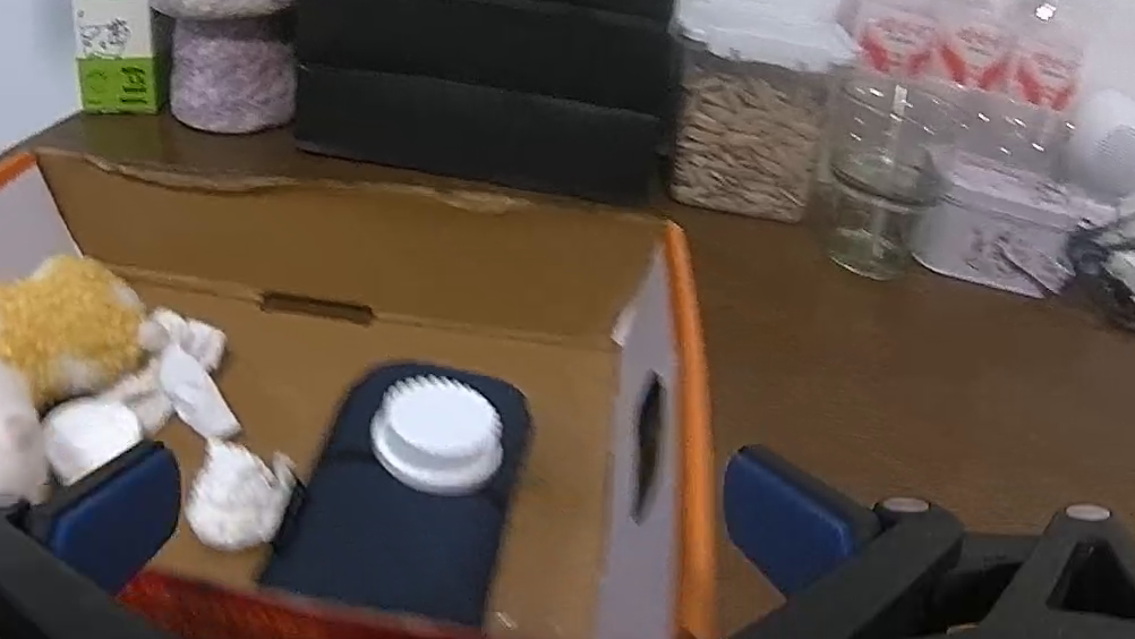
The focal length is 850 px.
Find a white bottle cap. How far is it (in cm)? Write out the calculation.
Pixel: (437, 433)
Edge pixels: (372, 435), (501, 435)
Size in the image = 501 − 372 = 129 px
Real size ≈ 4.3 cm
Depth = focal length × real size / size in the image = 850 × 4.3 / 129 = 28.3 cm
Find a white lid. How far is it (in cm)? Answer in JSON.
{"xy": [739, 28], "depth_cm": 48.6}
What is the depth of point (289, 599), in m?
0.179
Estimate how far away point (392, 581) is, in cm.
23.5
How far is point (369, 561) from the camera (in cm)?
24.1
